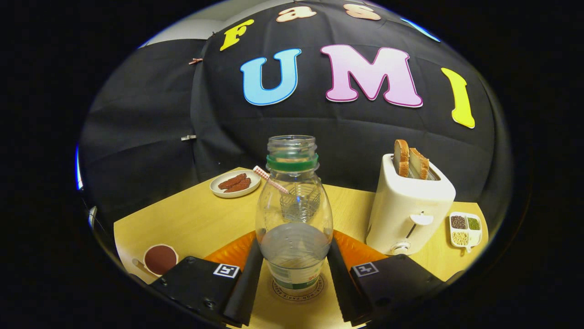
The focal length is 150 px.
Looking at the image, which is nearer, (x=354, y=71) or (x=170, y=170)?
(x=354, y=71)

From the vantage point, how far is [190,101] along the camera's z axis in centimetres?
74.8

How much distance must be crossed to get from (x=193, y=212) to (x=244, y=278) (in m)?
0.451

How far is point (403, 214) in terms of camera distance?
5.92 inches

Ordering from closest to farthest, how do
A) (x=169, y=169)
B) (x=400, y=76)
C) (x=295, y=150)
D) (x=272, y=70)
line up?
1. (x=295, y=150)
2. (x=400, y=76)
3. (x=272, y=70)
4. (x=169, y=169)

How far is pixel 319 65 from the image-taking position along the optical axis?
41.4 cm

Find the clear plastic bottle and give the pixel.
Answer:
(294, 214)

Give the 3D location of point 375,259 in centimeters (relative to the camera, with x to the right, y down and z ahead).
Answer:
(5.6, 7.2, 7.6)

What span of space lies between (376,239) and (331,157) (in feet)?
1.278

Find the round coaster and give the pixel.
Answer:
(297, 299)

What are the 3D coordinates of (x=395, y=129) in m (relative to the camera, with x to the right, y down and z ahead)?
(0.325, -0.154, 0.392)

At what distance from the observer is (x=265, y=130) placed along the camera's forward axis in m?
0.630

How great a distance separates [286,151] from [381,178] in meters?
0.219

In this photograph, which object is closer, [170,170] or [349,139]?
[349,139]

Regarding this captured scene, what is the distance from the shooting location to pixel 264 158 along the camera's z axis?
695 mm

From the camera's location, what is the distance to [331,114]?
47.6cm

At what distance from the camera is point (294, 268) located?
0.092 m

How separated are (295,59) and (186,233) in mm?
773

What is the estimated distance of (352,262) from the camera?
3.03 inches
